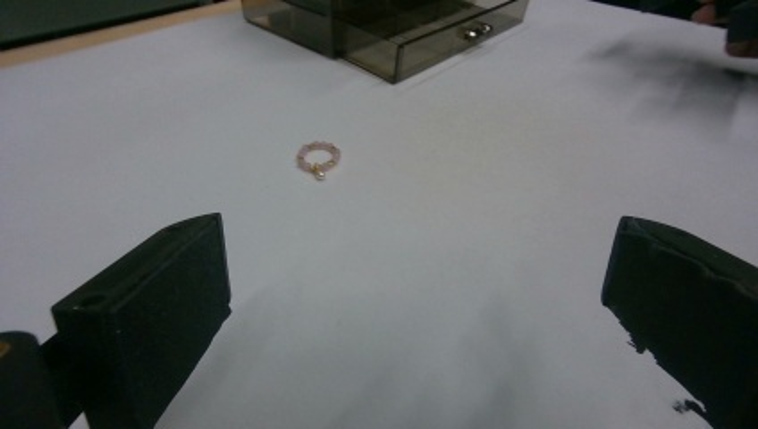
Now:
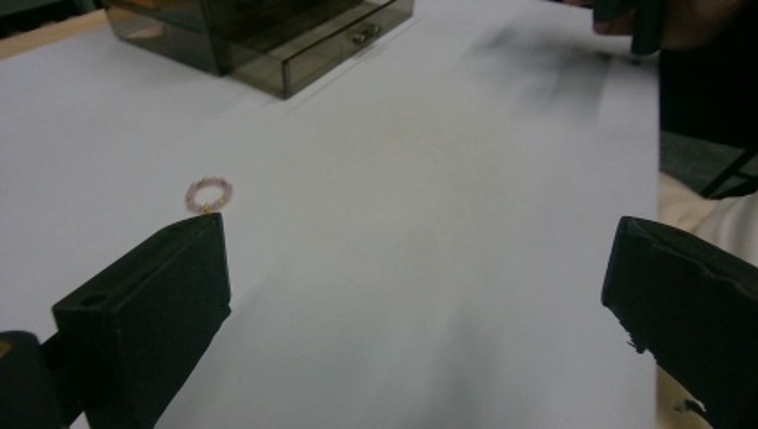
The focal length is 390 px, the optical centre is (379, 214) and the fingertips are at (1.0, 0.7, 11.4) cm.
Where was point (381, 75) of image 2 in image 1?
[489, 73]
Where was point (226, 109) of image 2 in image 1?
[337, 88]
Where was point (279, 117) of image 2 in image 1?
[385, 100]
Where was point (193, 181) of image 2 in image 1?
[305, 143]
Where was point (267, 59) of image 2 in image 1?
[379, 47]
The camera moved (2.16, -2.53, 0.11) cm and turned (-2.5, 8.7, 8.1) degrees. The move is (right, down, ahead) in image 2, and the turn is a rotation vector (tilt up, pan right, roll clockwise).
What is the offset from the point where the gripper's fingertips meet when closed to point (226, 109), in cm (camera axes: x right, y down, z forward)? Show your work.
In image 1: (337, 88)
Lens distortion: small
Without the rotation = (337, 88) rotated by (2.5, -8.7, -8.1) degrees = (255, 76)
Parallax in y = 76 − 109 = -33 px
Pixels from centre = 76 − 214 = -138 px
Depth = (focal length × move down − pixels from centre × move ahead) / parallax = (390 × (-2.53) − (-138) × 0.11) / (-33) = (-986.7 − (-15.18)) / (-33) = -971.52 / (-33) = 29.4 cm
Right of the camera = (x − centre x) × depth / focal length = (226 − 379) × 29.4 / 390 = -11.5 cm
Down from the camera = (y − centre y) × depth / focal length = (109 − 214) × 29.4 / 390 = -7.9 cm
From the fingertips = (right, down, depth) − fingertips = (-11.5, -7.9, 29.4) − (1.0, 0.7, 11.4) = (-12.5, -8.6, 18.0) cm
Would closing now pinch that exact spot? no
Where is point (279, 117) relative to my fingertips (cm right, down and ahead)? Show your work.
In image 1: (385, 100)
Lens distortion: small
Without the rotation = (385, 100) rotated by (2.5, -8.7, -8.1) degrees = (307, 84)
Parallax in y = 84 − 117 = -33 px
Pixels from centre = 84 − 214 = -130 px
Depth = (focal length × move down − pixels from centre × move ahead) / parallax = (390 × (-2.53) − (-130) × 0.11) / (-33) = (-986.7 − (-14.3)) / (-33) = -972.4 / (-33) = 29.5 cm
Right of the camera = (x − centre x) × depth / focal length = (279 − 379) × 29.5 / 390 = -7.6 cm
Down from the camera = (y − centre y) × depth / focal length = (117 − 214) × 29.5 / 390 = -7.3 cm
From the fingertips = (right, down, depth) − fingertips = (-7.6, -7.3, 29.5) − (1.0, 0.7, 11.4) = (-8.6, -8.0, 18.1) cm
Would closing now pinch that exact spot? no
